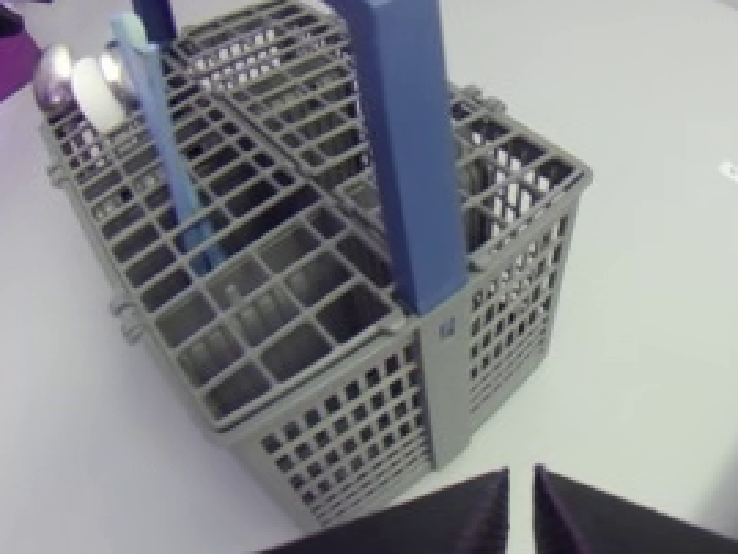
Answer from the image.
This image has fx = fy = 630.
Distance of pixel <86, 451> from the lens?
29.4 cm
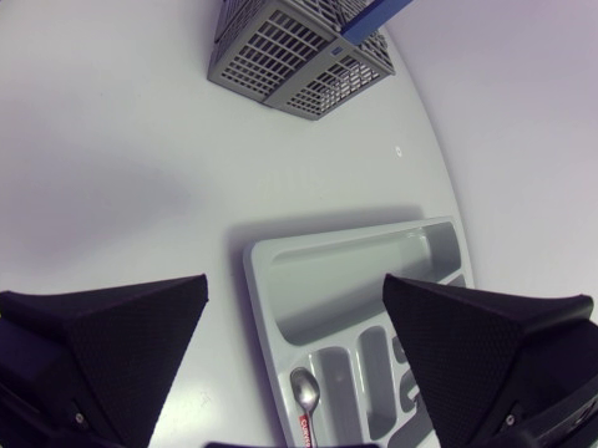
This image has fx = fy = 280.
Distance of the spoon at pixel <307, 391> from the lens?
21.8 cm
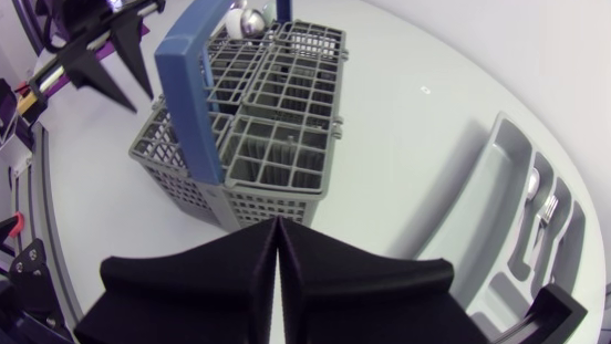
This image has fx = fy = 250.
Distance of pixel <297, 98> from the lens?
18.5 cm
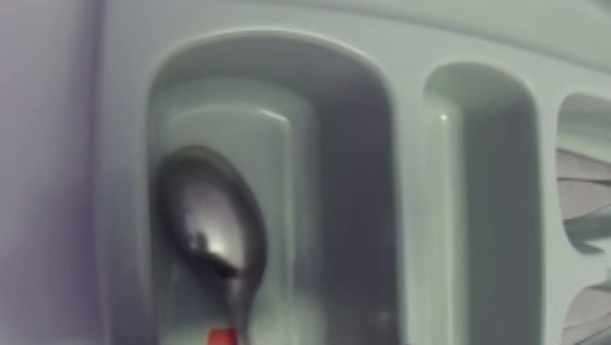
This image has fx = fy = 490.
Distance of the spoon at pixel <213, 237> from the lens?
12.0 cm
